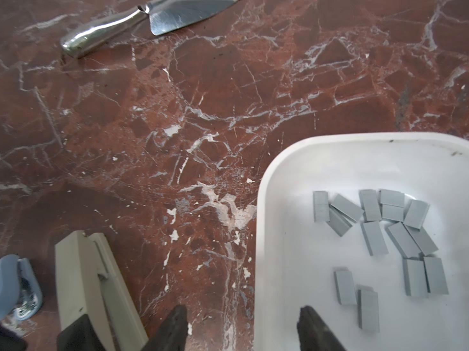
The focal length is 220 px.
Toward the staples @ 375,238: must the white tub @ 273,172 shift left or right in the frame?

Right

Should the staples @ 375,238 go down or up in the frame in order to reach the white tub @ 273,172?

Up

